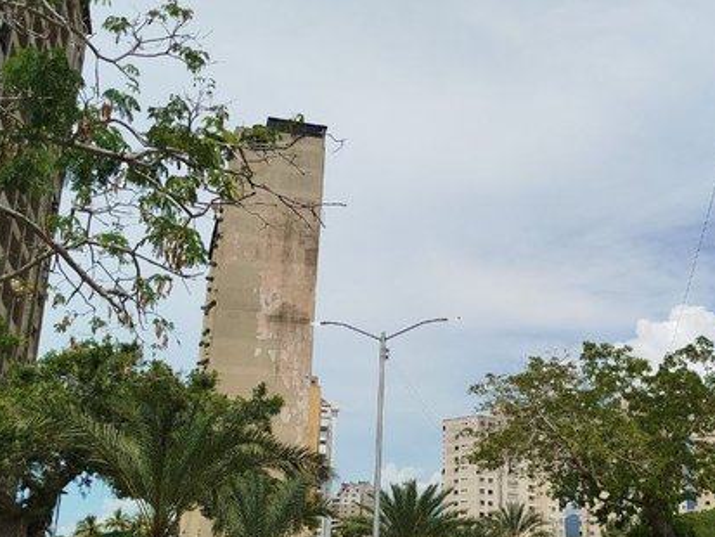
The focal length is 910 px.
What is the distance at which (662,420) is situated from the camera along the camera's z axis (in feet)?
94.7

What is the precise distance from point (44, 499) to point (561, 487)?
627 inches

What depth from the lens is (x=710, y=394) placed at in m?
29.0

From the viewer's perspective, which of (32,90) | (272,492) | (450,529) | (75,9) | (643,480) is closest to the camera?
(32,90)

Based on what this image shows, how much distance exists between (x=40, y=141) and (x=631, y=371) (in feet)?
77.2

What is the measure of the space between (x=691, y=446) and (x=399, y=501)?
32.4 ft

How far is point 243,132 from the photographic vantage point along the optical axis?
998 cm

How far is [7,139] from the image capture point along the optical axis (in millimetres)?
10366

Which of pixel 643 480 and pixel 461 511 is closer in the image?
pixel 643 480

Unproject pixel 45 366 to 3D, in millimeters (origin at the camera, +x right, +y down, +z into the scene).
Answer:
(-9164, 2884, 28042)

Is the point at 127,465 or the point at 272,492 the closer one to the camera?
the point at 127,465

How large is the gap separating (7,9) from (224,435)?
7224 mm

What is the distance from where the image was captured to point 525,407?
96.9ft

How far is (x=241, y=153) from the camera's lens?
9908mm

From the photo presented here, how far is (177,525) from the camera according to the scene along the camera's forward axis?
1525 centimetres

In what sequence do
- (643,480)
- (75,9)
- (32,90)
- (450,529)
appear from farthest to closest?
(450,529), (643,480), (75,9), (32,90)

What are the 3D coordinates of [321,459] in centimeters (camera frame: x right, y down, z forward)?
(-109, 597, 2888)

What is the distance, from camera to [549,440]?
2909 cm

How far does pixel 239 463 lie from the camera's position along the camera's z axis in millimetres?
15485

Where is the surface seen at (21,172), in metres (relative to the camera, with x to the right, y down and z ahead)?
(-3.53, -1.02, 9.99)

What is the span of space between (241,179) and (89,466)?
19756 millimetres

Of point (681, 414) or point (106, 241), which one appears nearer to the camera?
point (106, 241)

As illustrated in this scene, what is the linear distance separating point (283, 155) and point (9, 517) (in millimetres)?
22106
